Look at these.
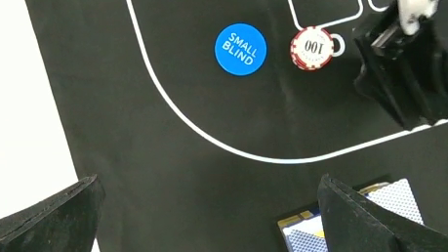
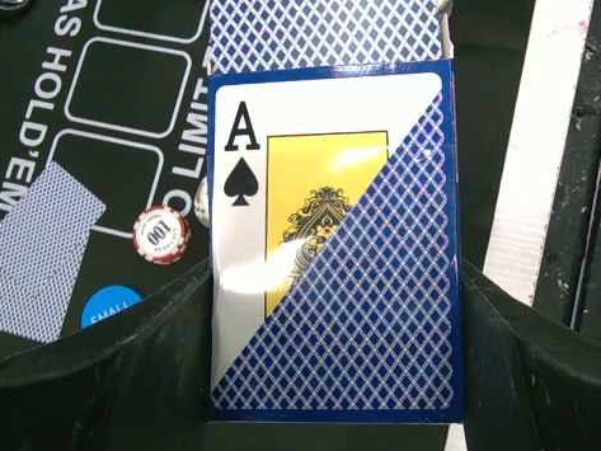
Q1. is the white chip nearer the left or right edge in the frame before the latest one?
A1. right

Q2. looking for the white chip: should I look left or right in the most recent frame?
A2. left

